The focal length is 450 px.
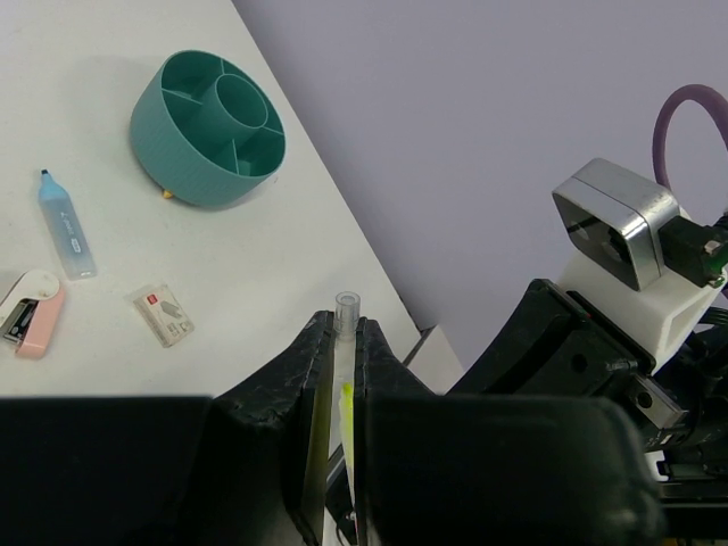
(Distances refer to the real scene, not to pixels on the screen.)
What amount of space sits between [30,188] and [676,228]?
18.40 inches

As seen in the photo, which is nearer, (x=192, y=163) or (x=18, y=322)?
(x=18, y=322)

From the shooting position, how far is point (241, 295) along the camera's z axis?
0.516 m

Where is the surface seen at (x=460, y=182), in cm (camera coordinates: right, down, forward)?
(14.7, -14.4, 68.2)

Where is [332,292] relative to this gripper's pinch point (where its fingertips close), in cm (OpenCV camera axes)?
(-3.8, 0.6, 48.6)

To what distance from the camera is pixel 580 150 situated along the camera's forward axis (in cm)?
59.1

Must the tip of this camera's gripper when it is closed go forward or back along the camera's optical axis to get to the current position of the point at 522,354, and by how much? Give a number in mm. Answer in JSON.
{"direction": "forward", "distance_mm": 44}

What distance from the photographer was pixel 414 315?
816 mm

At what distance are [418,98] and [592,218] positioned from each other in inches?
21.69

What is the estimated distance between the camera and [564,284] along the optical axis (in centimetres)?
21.0

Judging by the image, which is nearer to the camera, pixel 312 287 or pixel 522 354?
pixel 522 354

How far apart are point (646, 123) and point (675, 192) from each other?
0.306 ft

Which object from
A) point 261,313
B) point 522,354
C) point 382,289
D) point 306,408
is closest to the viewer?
point 306,408

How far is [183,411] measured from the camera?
0.112 feet

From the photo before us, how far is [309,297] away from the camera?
0.597 m

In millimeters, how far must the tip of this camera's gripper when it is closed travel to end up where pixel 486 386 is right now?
84

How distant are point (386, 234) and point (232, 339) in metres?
0.369

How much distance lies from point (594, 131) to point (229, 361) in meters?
0.533

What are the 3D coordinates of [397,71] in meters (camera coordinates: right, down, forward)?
(0.050, -0.305, 0.659)

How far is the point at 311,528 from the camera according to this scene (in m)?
0.080

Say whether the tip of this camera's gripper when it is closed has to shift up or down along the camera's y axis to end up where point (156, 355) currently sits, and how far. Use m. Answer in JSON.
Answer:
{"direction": "down", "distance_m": 0.058}

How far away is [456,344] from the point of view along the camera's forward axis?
800 millimetres

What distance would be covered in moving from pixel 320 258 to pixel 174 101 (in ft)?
0.920

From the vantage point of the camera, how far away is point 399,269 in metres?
0.791

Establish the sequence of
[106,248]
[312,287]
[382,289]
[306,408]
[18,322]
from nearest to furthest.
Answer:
1. [306,408]
2. [18,322]
3. [106,248]
4. [312,287]
5. [382,289]

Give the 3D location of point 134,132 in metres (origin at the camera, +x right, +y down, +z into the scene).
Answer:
(-0.234, -0.148, 0.452)

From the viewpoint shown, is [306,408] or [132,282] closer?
[306,408]
